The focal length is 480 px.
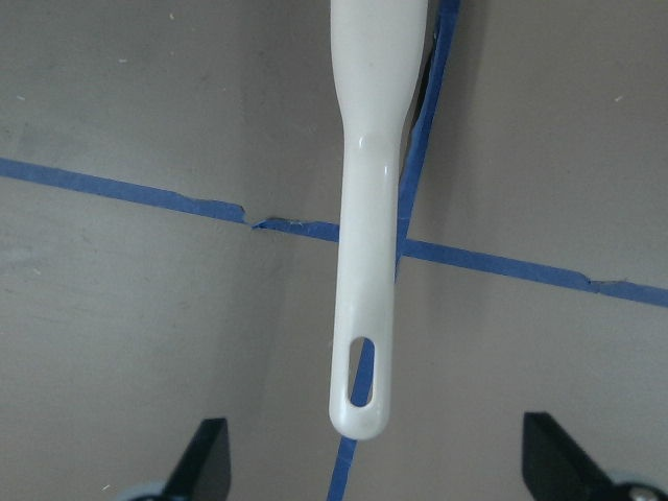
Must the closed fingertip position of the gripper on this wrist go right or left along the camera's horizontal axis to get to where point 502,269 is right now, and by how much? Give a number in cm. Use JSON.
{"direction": "right", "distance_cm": 7.9}

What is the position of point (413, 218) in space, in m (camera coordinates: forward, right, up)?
(0.259, 0.042, 0.018)

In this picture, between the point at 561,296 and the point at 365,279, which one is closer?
the point at 365,279

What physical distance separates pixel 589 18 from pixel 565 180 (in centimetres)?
7.7

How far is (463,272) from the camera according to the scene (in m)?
0.266

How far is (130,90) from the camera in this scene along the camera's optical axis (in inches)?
9.80

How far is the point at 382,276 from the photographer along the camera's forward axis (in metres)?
0.195

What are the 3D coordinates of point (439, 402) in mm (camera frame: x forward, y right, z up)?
(287, 62, -89)

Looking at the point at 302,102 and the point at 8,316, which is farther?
the point at 8,316

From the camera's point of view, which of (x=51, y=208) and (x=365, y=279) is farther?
(x=51, y=208)

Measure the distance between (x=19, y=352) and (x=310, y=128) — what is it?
0.724ft

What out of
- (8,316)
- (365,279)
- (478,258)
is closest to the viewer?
(365,279)

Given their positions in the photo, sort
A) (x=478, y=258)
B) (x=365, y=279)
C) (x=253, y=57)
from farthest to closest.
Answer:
(x=478, y=258), (x=253, y=57), (x=365, y=279)

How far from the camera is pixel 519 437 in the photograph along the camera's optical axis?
0.955 feet

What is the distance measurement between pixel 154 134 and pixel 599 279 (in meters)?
0.251

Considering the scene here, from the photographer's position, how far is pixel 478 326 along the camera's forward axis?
0.274 meters

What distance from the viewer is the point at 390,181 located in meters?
0.197

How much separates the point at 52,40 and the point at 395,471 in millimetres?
309

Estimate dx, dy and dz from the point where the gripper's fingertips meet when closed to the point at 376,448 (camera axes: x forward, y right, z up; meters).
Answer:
(0.137, 0.013, -0.063)

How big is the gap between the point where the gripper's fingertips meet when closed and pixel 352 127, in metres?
0.113

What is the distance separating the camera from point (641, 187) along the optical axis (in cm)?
25.0

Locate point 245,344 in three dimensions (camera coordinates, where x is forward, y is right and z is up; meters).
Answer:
(0.283, -0.052, -0.054)

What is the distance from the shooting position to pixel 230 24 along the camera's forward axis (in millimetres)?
239

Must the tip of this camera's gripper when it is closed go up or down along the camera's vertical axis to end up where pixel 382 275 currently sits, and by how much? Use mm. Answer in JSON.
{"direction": "up", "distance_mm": 49}

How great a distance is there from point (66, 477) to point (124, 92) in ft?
0.811

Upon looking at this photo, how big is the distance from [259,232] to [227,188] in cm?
2.9

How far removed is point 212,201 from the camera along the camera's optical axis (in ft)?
0.860
